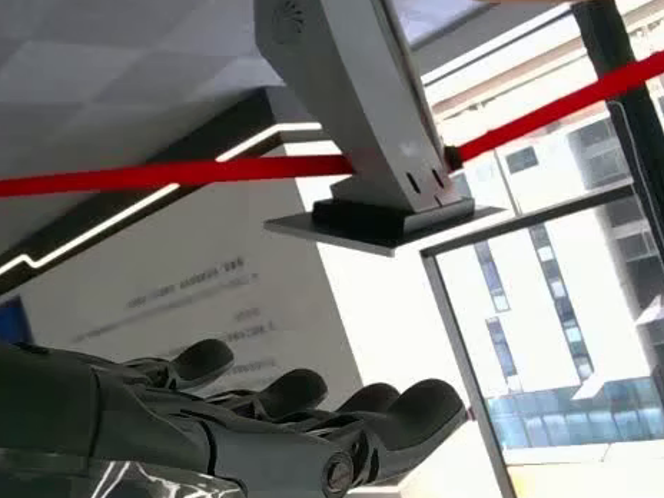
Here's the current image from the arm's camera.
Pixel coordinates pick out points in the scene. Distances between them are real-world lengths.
Q1. I'd like to know the distance between pixel (223, 15) and pixel (319, 75).
A1. about 1.1 metres

Q2. Find the depth of pixel (19, 67).
A2. about 2.0 metres

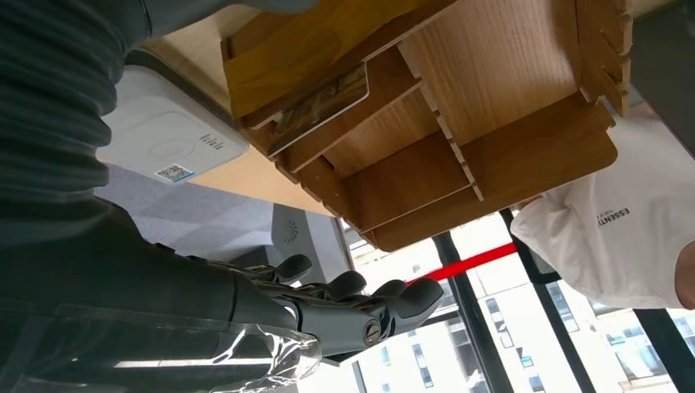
Q3. I'd like to know the distance between pixel (489, 151) and pixel (556, 360).
A3. about 3.5 metres

Q4. Find the depth of pixel (489, 151).
A4. about 0.3 metres

